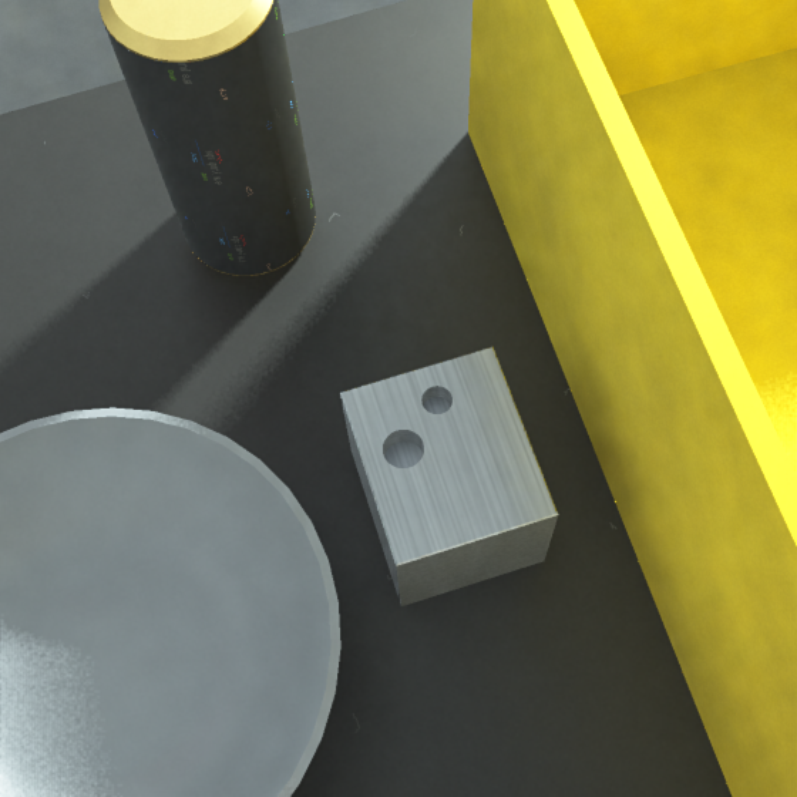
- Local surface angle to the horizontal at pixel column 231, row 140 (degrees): 90
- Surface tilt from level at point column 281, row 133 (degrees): 90
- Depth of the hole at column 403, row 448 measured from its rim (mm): 11
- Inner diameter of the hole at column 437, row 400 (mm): 10
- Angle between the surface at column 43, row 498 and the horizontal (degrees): 51
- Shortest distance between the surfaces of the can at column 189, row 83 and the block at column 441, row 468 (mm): 80
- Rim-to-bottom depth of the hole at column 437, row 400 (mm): 9
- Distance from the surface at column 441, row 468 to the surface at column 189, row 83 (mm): 140
